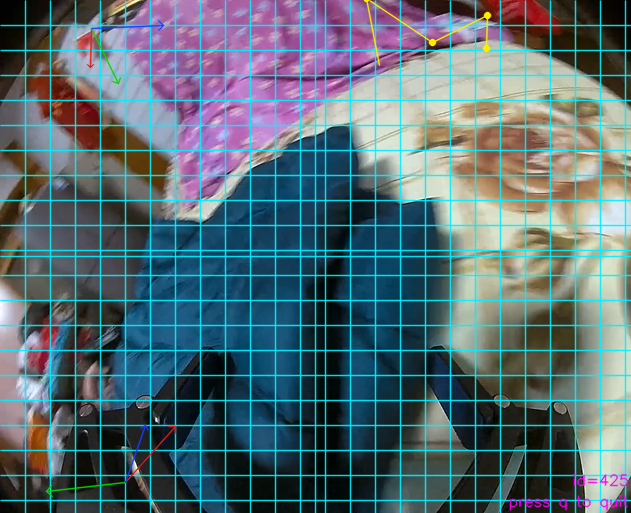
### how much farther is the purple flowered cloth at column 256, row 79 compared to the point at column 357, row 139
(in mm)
About 364 mm further away.

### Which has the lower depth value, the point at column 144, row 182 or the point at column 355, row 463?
It's the point at column 355, row 463.

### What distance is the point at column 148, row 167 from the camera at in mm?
The depth is 1178 mm.

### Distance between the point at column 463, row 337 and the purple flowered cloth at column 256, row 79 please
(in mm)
979 mm or so.

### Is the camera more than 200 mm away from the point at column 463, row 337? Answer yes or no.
no

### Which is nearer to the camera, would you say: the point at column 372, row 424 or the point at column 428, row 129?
Pretty sure it's the point at column 372, row 424.

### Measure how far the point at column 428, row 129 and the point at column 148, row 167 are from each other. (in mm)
My estimate is 1667 mm.

